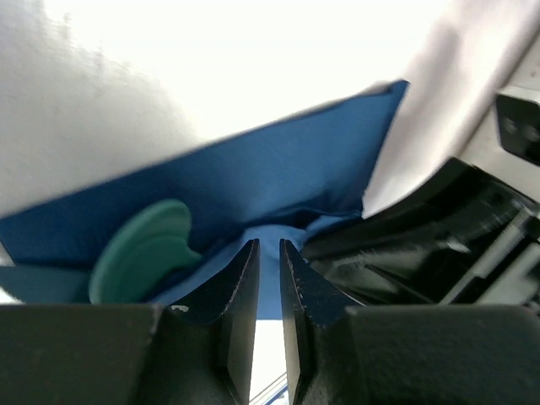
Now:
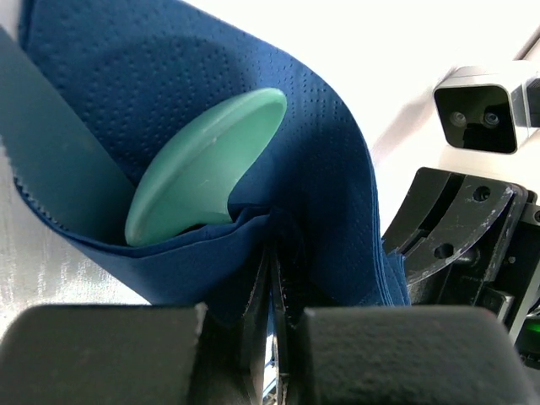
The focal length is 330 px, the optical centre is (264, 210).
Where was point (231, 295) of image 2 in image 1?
on the gripper
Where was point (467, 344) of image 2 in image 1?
on the gripper
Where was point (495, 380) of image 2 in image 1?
on the gripper
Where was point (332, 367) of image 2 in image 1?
on the gripper
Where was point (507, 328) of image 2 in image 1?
on the gripper
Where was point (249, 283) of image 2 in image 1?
on the gripper
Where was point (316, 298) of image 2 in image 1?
on the gripper
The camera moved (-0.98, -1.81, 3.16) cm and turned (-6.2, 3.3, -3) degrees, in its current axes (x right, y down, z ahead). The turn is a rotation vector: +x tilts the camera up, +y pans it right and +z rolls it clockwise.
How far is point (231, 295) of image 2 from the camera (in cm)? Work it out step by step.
Same point in image 1: it moves with the camera, so can't triangulate
Depth ~ 8.3 cm
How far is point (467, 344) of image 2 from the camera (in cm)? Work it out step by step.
Same point in image 1: it moves with the camera, so can't triangulate
Depth ~ 3.0 cm
